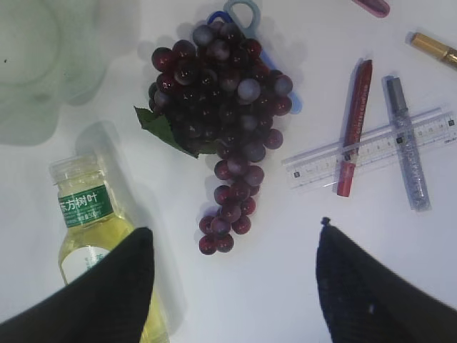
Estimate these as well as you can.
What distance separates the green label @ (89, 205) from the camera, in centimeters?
Roughly 31cm
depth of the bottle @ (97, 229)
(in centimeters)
Roughly 30cm
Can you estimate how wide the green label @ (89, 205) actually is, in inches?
Roughly 1in
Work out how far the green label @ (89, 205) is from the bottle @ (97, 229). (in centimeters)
Roughly 2cm
